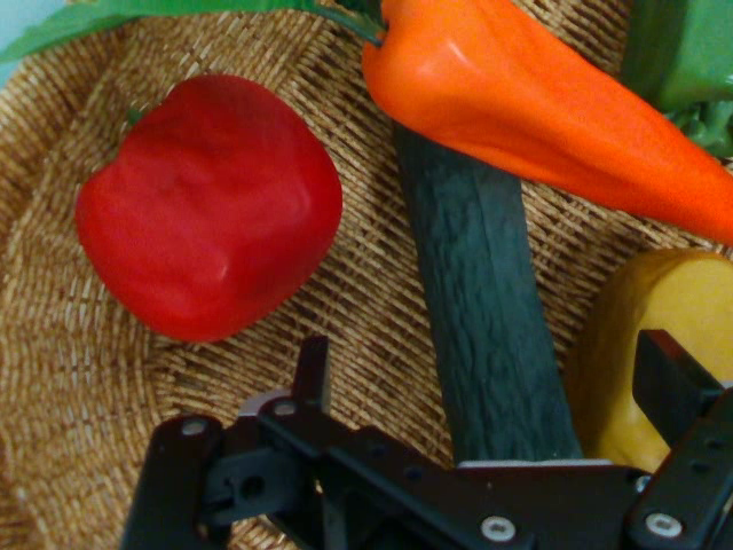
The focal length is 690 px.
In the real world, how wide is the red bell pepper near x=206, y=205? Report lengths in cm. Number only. 7.6
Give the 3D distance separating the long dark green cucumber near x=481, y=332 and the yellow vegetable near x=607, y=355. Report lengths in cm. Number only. 4.7
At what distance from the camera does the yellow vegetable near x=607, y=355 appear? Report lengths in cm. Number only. 22.1
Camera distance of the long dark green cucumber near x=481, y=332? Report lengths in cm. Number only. 20.3
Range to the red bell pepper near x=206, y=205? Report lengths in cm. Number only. 19.0
